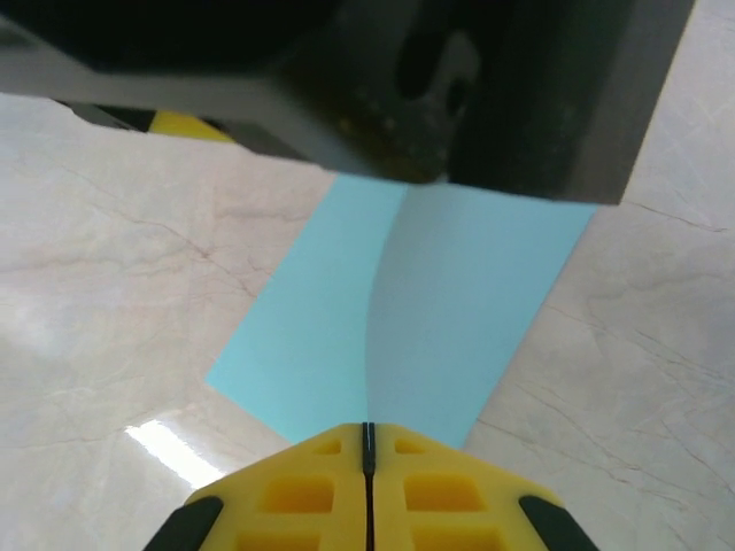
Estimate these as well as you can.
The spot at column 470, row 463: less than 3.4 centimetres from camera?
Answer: no
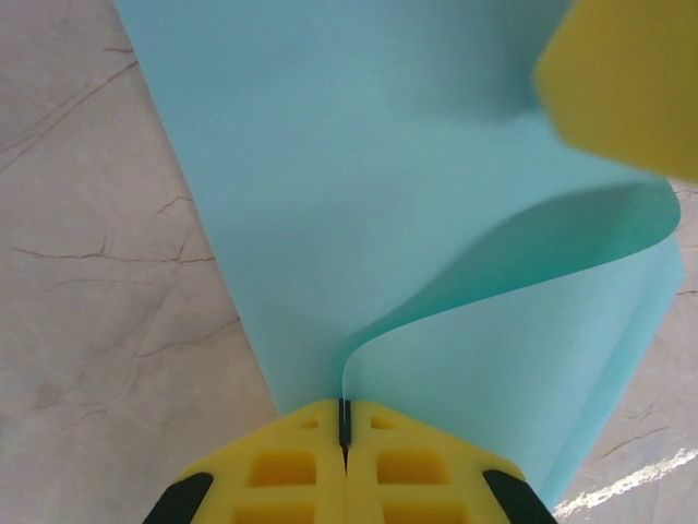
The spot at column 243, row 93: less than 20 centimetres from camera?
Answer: yes
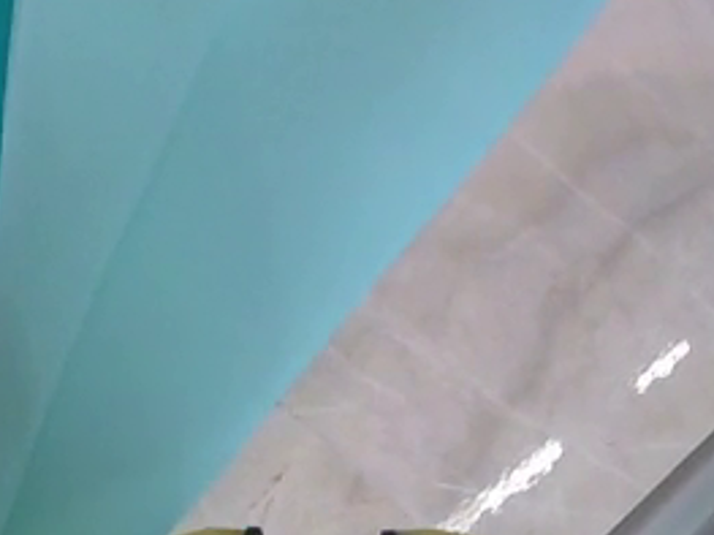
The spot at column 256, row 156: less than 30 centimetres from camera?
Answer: yes
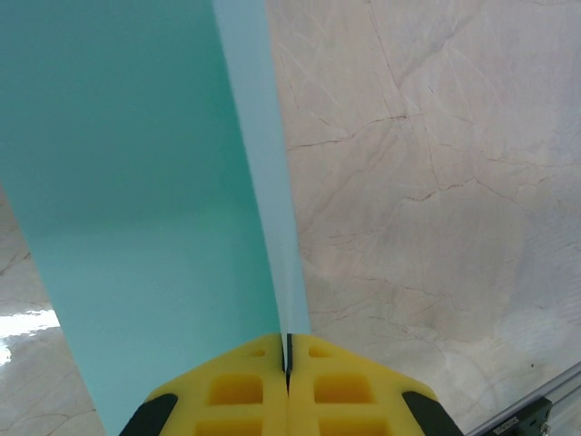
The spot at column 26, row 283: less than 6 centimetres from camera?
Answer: no
